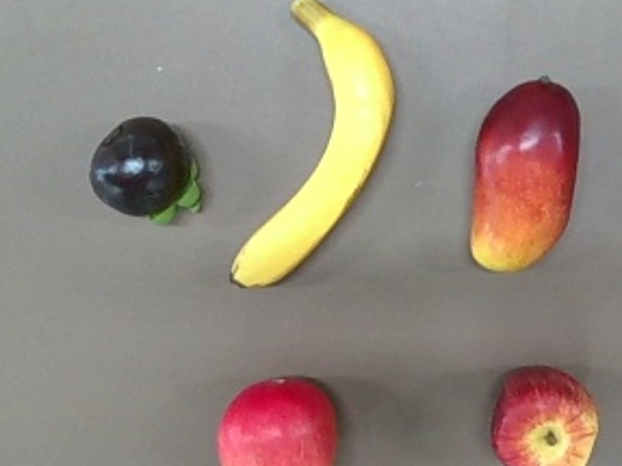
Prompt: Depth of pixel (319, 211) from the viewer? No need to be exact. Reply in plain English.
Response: The range from the camera to pixel (319, 211) is 53 centimeters.

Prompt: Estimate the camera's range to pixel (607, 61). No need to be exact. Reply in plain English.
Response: The z-distance from the camera to pixel (607, 61) is 52 centimeters.

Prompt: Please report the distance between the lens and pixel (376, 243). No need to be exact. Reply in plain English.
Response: Seen from the camera, pixel (376, 243) lies at a depth of 56 centimeters.

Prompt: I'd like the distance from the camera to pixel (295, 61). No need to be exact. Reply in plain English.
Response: The scene depth at pixel (295, 61) is 55 centimeters.

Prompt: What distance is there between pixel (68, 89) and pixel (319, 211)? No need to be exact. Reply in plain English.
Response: Measured point to point, pixel (68, 89) and pixel (319, 211) are 19 centimeters apart.

